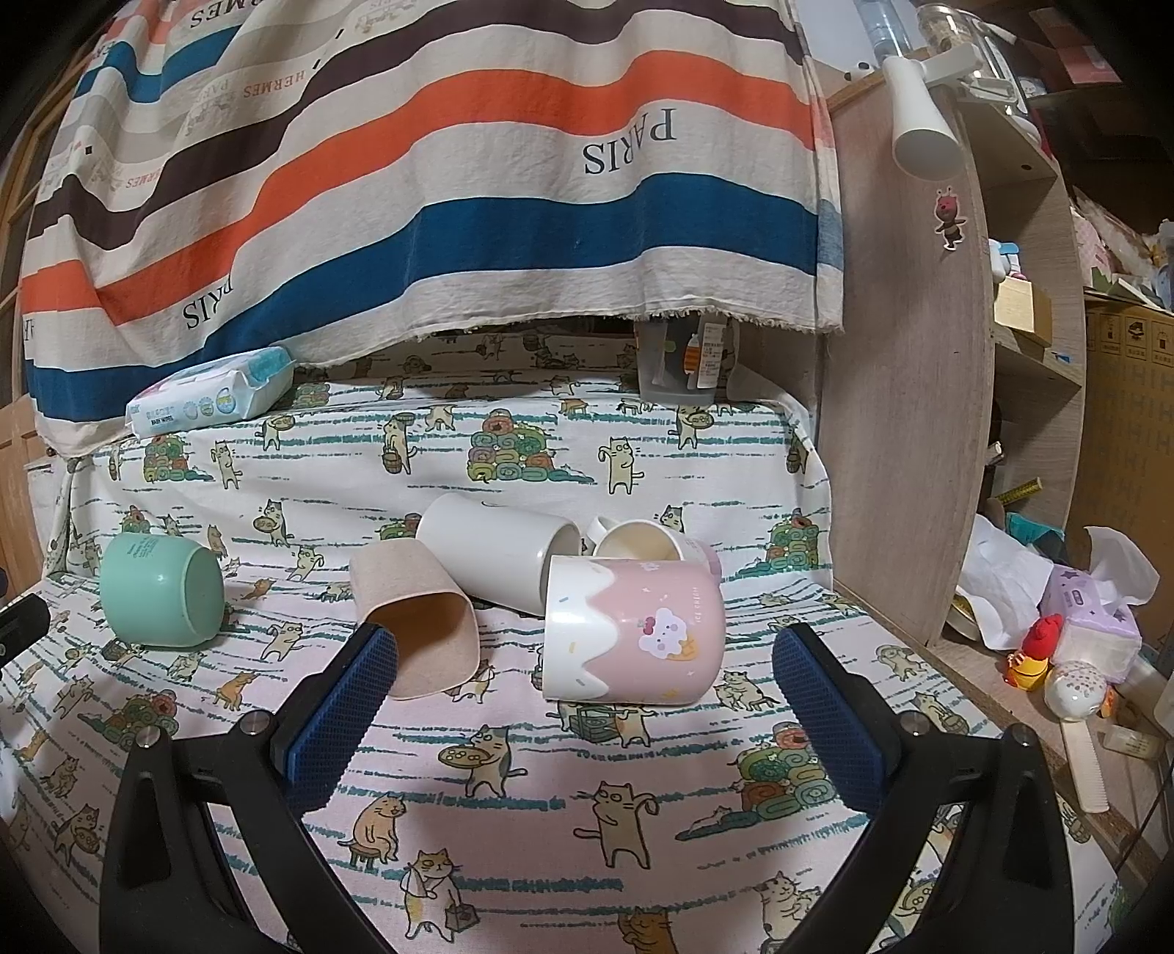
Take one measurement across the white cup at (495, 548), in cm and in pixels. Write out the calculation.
Real size ≈ 7.3 cm
Edge pixels: (481, 599), (508, 507)
Apparent size = √((508 - 481)² + (599 - 507)²) = 96 px
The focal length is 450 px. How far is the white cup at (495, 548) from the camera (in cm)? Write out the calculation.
Depth = focal length · real size / apparent size = 450 · 7.3 / 96 = 34.2 cm
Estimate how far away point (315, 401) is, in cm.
43.1
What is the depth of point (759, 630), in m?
0.32
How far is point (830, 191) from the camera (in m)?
0.30
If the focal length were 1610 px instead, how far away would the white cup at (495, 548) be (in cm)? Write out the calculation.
Depth = focal length · real size / apparent size = 1610 · 7.3 / 96 = 122.4 cm
